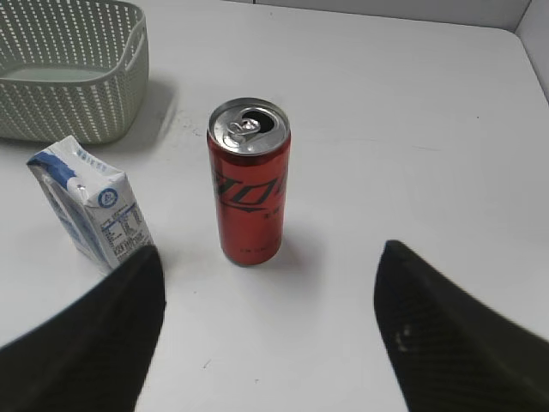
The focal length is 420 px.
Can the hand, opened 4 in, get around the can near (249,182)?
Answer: yes
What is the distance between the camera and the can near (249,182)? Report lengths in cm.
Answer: 25.8 cm
